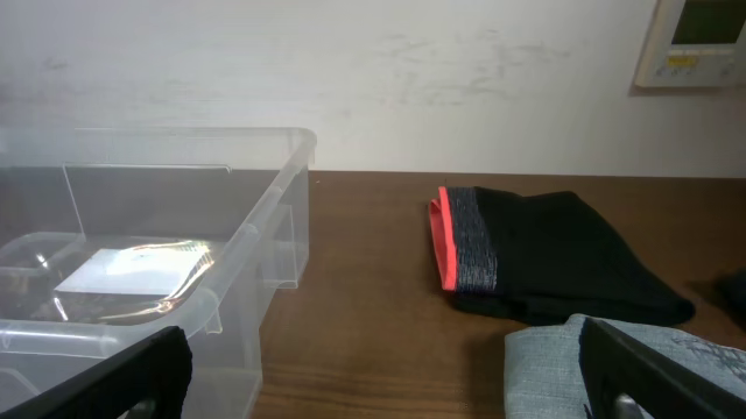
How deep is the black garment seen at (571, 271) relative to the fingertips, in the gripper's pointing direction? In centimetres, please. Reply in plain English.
The along-axis distance from the fingertips to the black garment seen at (571, 271) works out to 22.7 centimetres.
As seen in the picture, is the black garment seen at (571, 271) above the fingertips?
Yes.
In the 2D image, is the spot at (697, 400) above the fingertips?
No.
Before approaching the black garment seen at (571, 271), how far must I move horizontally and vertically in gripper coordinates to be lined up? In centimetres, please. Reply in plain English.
The sideways and vertical offset from the gripper's axis to the black garment seen at (571, 271) is 18.9 centimetres right and 13.0 centimetres down.
